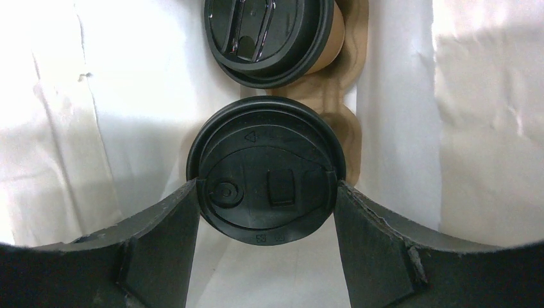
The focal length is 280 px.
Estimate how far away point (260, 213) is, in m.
0.141
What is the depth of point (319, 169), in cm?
13.7
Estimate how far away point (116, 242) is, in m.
0.068
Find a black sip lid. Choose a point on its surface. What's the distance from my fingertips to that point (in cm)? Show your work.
Where the fingertips would meet: pixel (267, 186), depth ≈ 15.0 cm
Black sip lid: pixel (267, 163), depth ≈ 13.7 cm
Forward = object depth − fingertip depth = 13.7 − 15.0 = -1.3 cm
Right of the fingertips ≈ 0.0 cm
Down from the fingertips ≈ -1.2 cm
Total distance = √(forward² + right² + down²) = √((-1.3)² + 0.0² + (-1.2)²) = 1.8 cm
